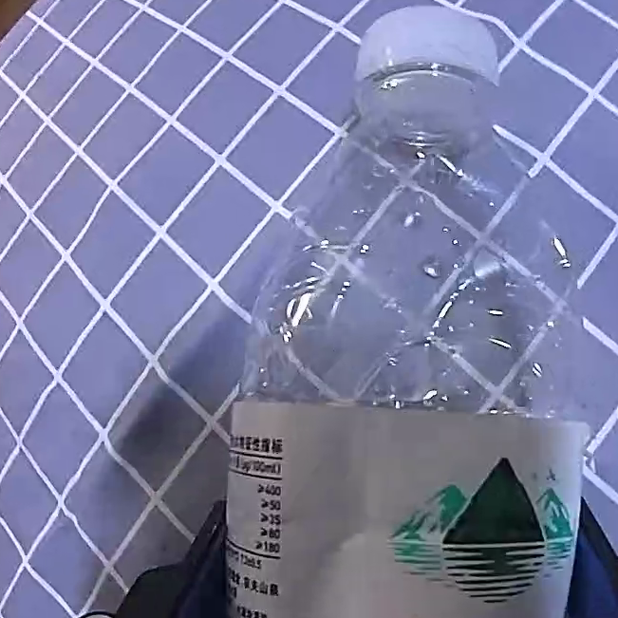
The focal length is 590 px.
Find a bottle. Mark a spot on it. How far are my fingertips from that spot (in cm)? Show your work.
Where the fingertips would meet: pixel (396, 530), depth ≈ 12.9 cm
Bottle: pixel (408, 435), depth ≈ 8.7 cm
Ahead = object depth − fingertip depth = 8.7 − 12.9 = -4.2 cm
Right of the fingertips ≈ 0.1 cm
Down from the fingertips ≈ -2.7 cm
Straight-line distance = √(ahead² + right² + down²) = √((-4.2)² + 0.1² + (-2.7)²) = 5.0 cm
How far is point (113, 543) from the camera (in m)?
0.158
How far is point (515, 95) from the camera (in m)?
0.154
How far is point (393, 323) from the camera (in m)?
0.101
